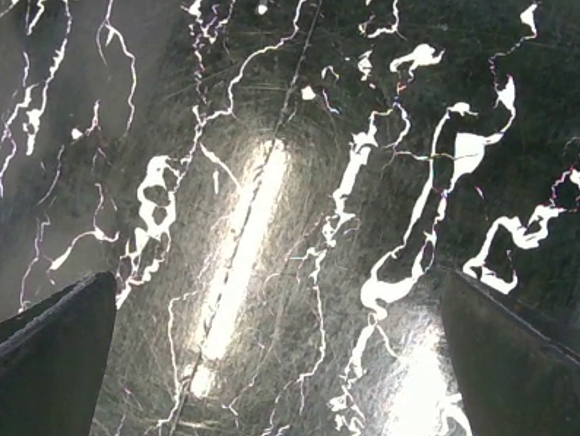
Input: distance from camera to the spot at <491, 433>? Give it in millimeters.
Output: I'd say 118 mm.
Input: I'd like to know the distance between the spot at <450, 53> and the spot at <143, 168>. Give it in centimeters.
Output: Roughly 16.6 cm.
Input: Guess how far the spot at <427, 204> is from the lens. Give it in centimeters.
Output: 26.2 cm, roughly.
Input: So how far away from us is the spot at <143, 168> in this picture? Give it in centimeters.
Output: The depth is 30.7 cm.
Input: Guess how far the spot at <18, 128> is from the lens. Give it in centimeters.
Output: 33.1 cm.
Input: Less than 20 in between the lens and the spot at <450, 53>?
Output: yes
